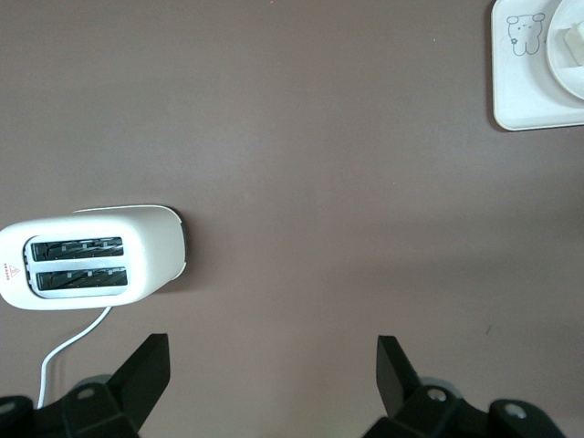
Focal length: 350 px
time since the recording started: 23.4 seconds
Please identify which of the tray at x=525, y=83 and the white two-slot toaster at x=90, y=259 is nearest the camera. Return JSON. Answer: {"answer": "white two-slot toaster"}
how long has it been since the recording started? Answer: it's been 23.4 seconds since the recording started.
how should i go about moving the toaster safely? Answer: unplug it, let it cool, mind the cord
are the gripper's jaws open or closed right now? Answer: open, spread wide apart
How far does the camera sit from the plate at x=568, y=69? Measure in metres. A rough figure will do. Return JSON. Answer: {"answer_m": 0.57}
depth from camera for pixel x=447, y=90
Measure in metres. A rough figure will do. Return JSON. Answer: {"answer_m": 0.59}
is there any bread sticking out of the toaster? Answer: no, there's no bread sticking out of it.
